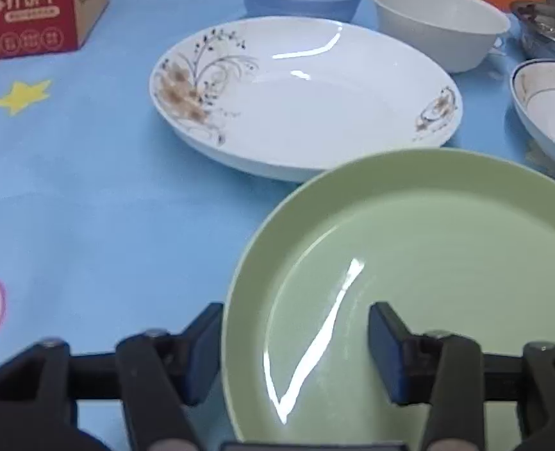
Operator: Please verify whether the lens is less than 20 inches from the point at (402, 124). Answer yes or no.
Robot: yes
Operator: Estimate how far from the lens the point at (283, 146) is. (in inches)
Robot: 9.9 inches
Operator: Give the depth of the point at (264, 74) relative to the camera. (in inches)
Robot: 12.0 inches
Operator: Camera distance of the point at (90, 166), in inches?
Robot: 9.4 inches
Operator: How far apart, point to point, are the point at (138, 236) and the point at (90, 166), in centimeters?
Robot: 6.2 centimeters
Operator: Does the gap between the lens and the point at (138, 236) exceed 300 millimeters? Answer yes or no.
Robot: no
